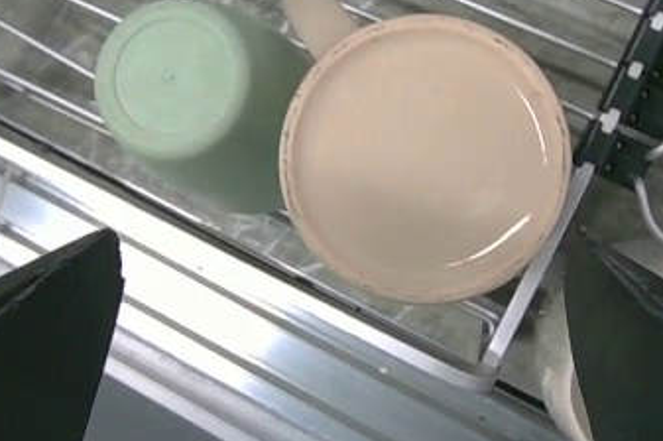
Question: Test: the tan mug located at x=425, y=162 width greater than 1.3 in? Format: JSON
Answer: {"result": true}

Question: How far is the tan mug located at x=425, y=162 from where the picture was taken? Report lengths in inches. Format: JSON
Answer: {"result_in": 7.7}

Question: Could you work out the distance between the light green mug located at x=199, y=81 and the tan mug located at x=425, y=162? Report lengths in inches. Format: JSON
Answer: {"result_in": 3.3}

